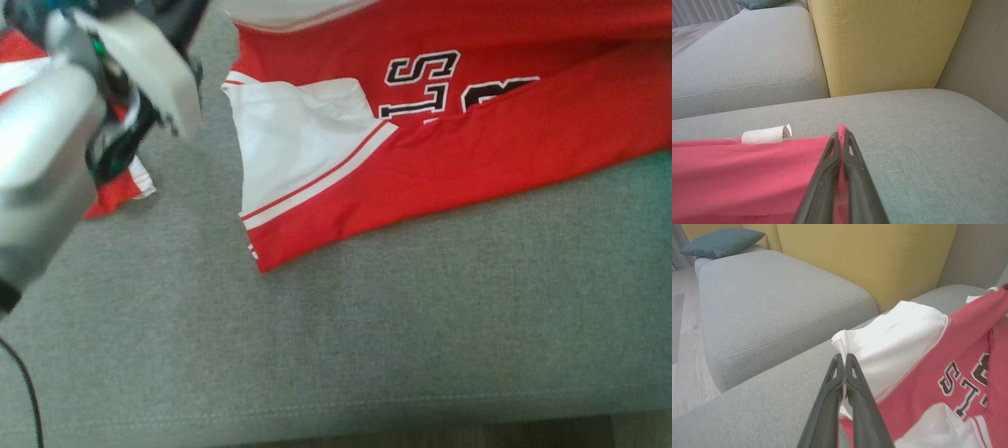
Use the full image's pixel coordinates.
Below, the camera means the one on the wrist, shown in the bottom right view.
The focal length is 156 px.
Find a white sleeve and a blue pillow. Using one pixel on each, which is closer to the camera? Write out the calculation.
White sleeve: at (894, 335), depth ≈ 15.0 cm
Blue pillow: at (723, 241), depth ≈ 106.5 cm
Comparison: 15.0 < 106.5
Closer: white sleeve
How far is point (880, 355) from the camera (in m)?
0.138
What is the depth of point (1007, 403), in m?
0.188
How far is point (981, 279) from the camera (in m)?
0.581
